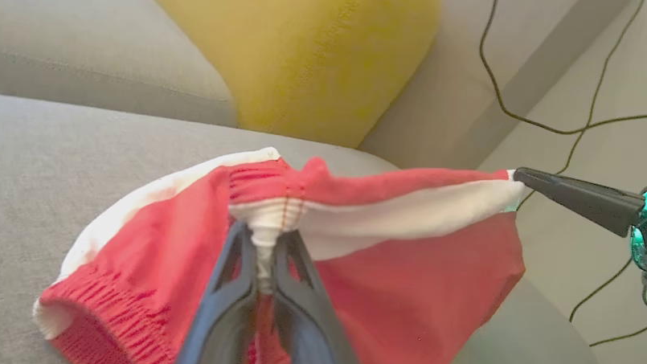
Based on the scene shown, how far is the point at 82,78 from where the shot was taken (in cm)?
44.8

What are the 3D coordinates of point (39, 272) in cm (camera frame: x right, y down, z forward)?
(-13.1, 4.2, 16.2)

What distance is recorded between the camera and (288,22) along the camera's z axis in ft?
2.201

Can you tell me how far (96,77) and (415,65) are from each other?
0.601 metres

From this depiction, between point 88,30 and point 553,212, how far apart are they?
100.9 cm

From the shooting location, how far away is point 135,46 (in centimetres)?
53.7

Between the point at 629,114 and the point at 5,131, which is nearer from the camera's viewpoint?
the point at 5,131

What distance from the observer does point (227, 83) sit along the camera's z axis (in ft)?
2.437

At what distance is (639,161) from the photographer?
879 mm

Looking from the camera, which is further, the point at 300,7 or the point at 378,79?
the point at 378,79

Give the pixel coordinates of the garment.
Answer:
(405,292)

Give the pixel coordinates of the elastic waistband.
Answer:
[108,341]

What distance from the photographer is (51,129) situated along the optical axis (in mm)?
257

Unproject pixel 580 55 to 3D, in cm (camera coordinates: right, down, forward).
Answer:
(55.1, -27.4, 93.2)

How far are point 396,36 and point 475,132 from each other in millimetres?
264

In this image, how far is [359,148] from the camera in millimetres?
934

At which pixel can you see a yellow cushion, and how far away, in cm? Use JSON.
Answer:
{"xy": [278, 12], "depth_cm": 68.5}

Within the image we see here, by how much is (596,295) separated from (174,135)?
97.9 centimetres

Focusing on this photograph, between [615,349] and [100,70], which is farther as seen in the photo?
[615,349]

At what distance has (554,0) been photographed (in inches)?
29.32
